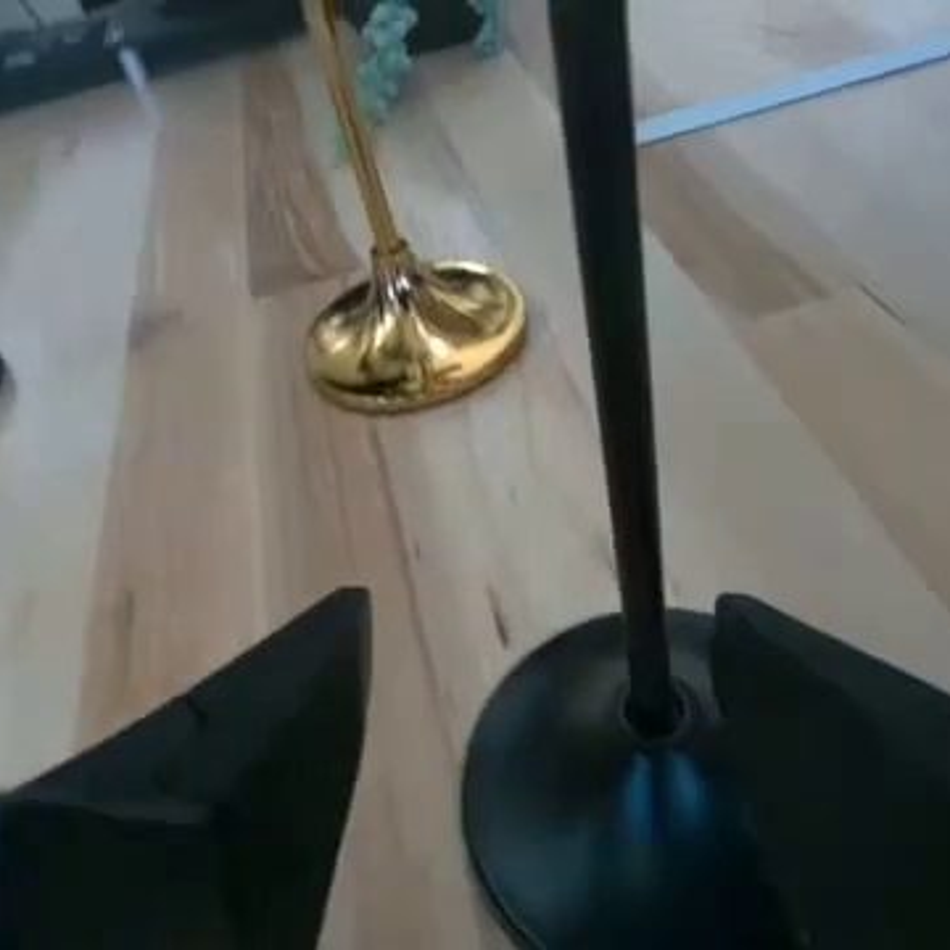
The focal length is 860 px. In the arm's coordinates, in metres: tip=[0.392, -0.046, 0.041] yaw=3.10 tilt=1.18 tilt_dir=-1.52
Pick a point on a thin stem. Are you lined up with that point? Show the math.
Thin stem: pixel (608, 344)
Where the gripper would land if lowered vertically: (587, 769)
Gap right in the picture ≈ 0.011 m
Gap up in the picture ≈ -0.002 m
Picture right, in the arm's axes = (cos(yaw), sin(yaw)) = (cos(3.10), sin(3.10)) = (-0.999, 0.042)
Picture up, in the arm's axes = (-sin(yaw), cos(yaw)) = (-0.042, -0.999)
Move = gap right * picture right + gap up * picture up = 0.011 * (-0.999, 0.042) + (-0.002) * (-0.042, -0.999) = (-0.011, 0.002) m
New position = tip + move = (0.392, -0.046) + (-0.011, 0.002) = (0.381, -0.044) m
Distance to move = sqrt((-0.011)^2 + 0.002^2) = 0.011 m
Lined up (within 0.02 m)? 0.011 < 0.02, so yes
